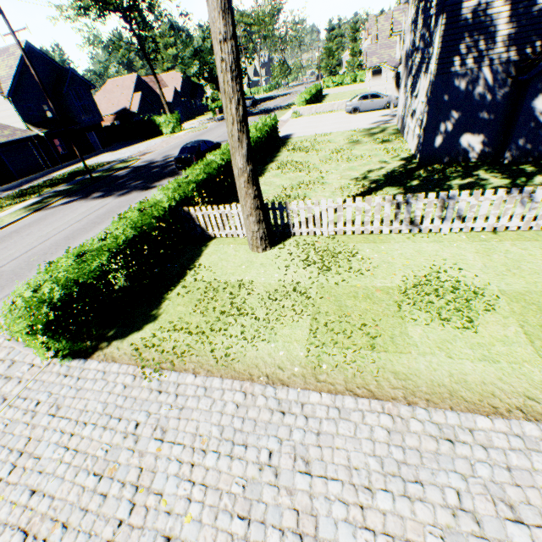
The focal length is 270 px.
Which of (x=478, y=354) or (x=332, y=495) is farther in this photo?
(x=478, y=354)

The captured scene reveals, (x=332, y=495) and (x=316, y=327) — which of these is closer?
(x=332, y=495)

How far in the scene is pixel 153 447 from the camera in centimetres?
453

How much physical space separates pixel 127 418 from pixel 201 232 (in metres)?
6.68

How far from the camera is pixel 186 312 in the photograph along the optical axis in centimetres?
712

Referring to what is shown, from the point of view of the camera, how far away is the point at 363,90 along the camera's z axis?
43.2 metres

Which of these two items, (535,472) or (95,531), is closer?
(535,472)

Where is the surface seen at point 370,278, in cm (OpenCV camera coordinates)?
(258, 19, 704)

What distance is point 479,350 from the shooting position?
16.3ft

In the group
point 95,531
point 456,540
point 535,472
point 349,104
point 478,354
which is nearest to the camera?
point 456,540

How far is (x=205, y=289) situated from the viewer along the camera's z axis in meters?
7.82

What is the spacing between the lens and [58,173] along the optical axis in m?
27.4

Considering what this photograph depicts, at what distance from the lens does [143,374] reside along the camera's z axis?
573 centimetres

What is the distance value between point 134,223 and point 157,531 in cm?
704

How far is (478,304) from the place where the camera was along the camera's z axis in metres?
5.80

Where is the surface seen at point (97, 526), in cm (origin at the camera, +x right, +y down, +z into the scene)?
(-243, 358, 380)

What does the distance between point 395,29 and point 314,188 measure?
17240 millimetres

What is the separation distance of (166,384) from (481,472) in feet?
17.2

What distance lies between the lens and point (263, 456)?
4.16 m

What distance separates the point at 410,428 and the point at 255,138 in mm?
18184

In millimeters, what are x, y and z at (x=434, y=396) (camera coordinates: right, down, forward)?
(2690, 2065, 4449)

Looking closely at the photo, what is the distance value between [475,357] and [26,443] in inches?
326

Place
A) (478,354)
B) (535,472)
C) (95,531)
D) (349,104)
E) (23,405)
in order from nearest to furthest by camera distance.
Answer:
(535,472), (95,531), (478,354), (23,405), (349,104)
